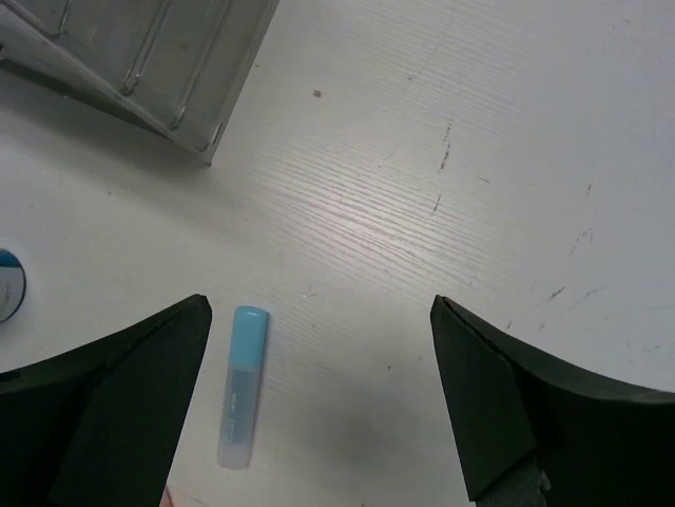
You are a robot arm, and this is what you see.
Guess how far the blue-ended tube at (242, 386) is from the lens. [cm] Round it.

30 centimetres

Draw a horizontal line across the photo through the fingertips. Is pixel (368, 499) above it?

no

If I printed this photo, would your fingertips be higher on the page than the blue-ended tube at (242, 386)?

yes

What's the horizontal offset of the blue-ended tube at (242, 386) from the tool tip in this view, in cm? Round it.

6 centimetres to the left

